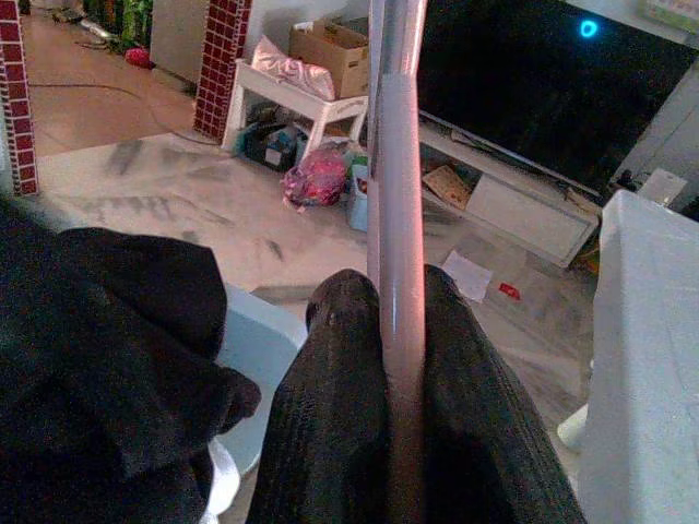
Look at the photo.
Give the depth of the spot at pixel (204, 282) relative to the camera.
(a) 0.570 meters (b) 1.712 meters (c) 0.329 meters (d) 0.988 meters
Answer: c
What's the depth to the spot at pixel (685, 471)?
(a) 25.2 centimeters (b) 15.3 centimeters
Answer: a
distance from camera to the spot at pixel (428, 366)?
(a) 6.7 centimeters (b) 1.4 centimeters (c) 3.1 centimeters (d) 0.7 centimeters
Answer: a
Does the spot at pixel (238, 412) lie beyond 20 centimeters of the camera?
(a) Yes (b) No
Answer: a
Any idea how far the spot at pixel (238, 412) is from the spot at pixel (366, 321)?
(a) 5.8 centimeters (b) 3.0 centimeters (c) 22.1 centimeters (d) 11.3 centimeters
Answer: c
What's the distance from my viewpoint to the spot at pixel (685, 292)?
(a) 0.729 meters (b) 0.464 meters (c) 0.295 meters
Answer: b
